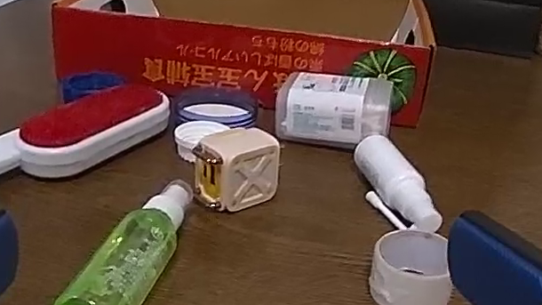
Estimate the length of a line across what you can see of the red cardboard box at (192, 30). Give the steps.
True size ≈ 32.3 cm
Opposite edges: (52, 12), (431, 62)
Size in pixels = sqrt((431 - 52)^2 + (62 - 12)^2) = 382 px
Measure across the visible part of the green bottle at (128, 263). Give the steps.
True size ≈ 3.1 cm
Opposite edges: (100, 246), (155, 281)
Size in pixels = sqrt((155 - 100)^2 + (281 - 246)^2) = 65 px
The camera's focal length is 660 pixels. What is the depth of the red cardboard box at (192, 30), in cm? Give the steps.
Distance = focal length * true size / size in pixels = 660 * 32.3 / 382 = 55.8 cm
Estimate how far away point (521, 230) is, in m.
0.382
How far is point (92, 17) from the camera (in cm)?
55.6
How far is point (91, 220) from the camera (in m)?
0.372
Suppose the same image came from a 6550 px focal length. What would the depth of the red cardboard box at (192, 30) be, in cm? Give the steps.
Distance = focal length * true size / size in pixels = 6550 * 32.3 / 382 = 553.8 cm
